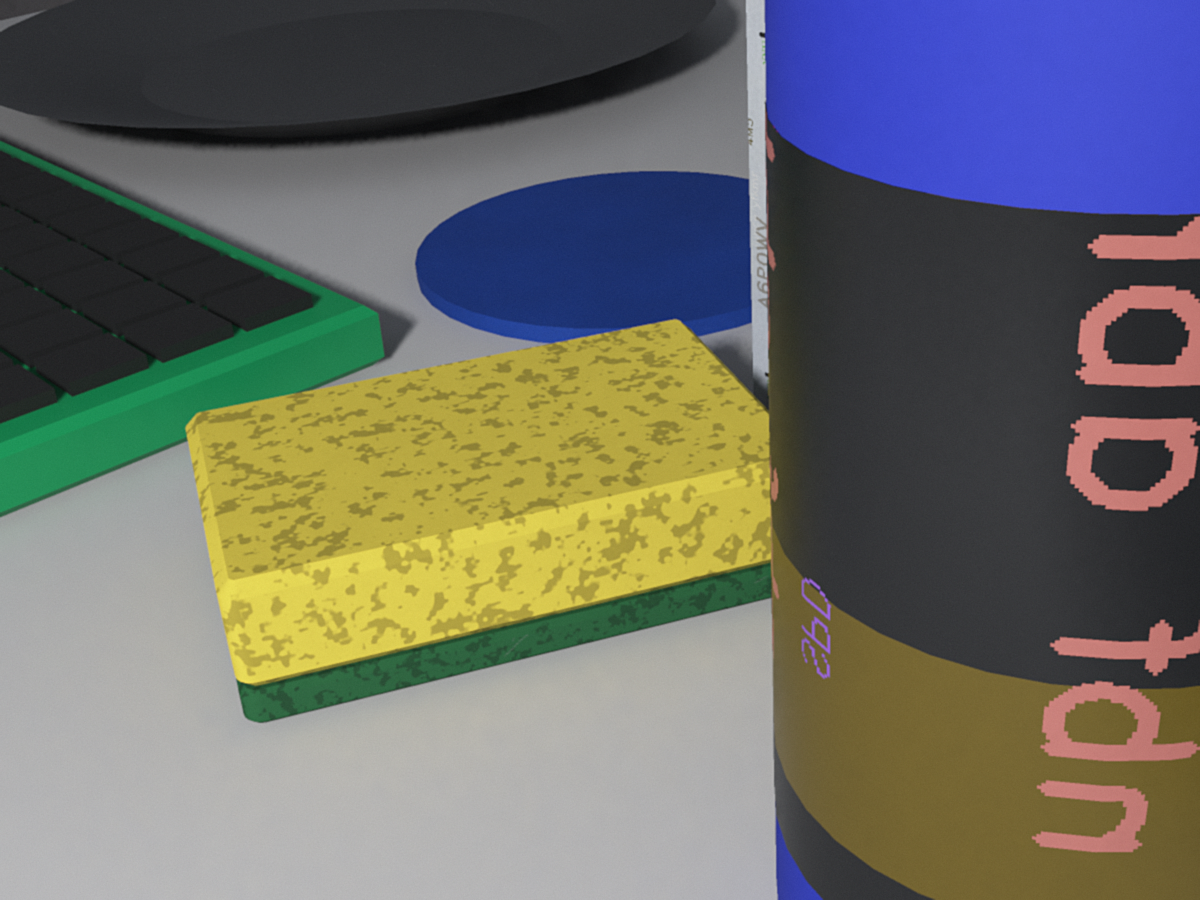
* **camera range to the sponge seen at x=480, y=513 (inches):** 8.7
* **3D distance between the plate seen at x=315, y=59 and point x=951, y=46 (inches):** 18.3
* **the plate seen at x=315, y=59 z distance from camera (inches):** 21.4
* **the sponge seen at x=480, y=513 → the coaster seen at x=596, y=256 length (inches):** 5.9
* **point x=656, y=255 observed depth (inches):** 14.2
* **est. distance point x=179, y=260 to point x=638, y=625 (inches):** 6.4
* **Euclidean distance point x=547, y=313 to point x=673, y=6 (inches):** 9.2
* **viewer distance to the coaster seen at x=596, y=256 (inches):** 14.2
